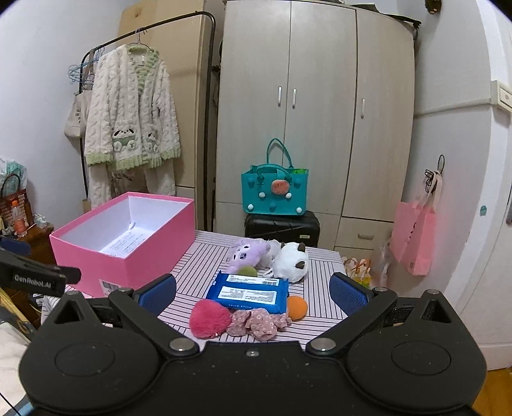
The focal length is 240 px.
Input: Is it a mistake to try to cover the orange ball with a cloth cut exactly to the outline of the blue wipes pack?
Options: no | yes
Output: no
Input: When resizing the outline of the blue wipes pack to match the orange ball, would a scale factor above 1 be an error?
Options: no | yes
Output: yes
